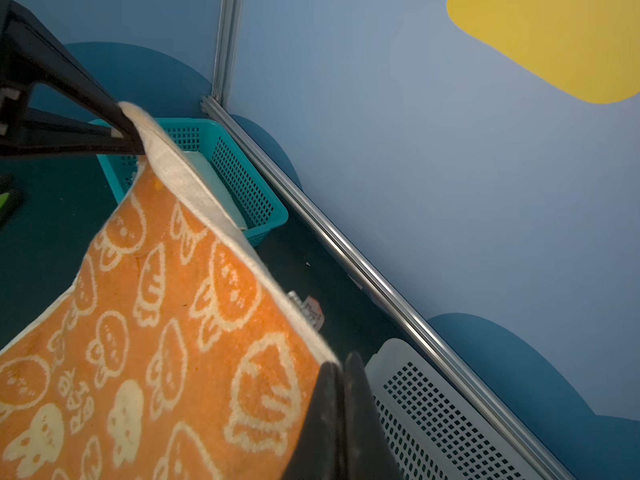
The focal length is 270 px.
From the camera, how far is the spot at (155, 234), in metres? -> Around 0.189 m
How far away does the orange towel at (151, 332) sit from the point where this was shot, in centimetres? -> Around 17.9 cm
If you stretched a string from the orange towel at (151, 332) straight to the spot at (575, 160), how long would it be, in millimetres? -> Around 478 mm
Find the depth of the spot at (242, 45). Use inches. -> Around 26.1 in
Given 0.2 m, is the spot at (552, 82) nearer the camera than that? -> No
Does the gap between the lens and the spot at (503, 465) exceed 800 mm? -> No
